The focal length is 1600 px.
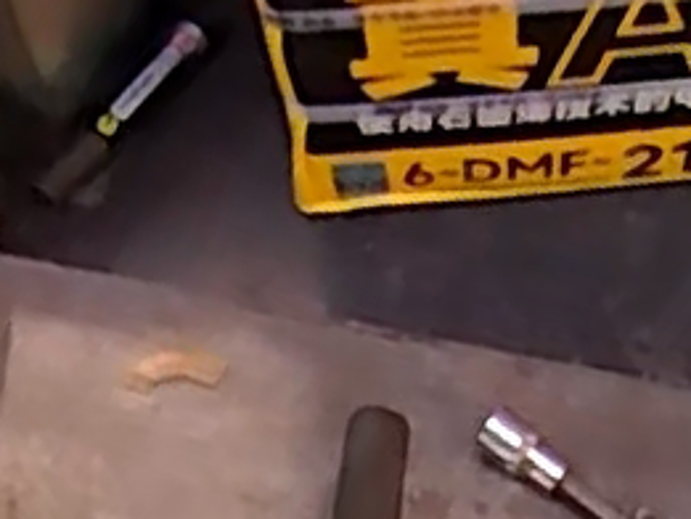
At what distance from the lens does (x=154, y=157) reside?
77.8cm

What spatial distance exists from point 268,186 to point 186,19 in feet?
0.292

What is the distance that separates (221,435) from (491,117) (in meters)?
0.180

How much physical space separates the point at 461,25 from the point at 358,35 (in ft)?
0.134

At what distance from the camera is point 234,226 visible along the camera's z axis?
2.550ft

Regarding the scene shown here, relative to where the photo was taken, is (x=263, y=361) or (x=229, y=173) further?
(x=229, y=173)

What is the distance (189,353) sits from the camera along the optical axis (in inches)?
27.93

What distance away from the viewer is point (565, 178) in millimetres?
724

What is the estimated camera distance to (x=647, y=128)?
69.6 cm

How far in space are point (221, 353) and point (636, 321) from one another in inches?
7.18

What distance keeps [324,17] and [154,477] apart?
21.8 centimetres

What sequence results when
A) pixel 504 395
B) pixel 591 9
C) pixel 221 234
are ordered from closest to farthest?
pixel 591 9 < pixel 504 395 < pixel 221 234

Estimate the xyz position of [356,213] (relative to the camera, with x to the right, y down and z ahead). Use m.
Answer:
(0.005, -0.022, 0.752)

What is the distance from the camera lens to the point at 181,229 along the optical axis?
0.777m

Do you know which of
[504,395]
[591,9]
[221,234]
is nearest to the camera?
[591,9]

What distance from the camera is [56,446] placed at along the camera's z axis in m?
0.717

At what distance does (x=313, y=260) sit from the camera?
2.543 ft

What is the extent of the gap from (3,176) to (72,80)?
0.057 m

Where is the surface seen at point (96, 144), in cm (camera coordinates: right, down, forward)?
(-11.7, -5.4, 76.6)

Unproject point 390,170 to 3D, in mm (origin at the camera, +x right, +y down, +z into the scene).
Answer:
(20, -40, 722)

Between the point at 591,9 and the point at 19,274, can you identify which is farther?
the point at 19,274

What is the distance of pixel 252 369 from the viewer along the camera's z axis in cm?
70.1
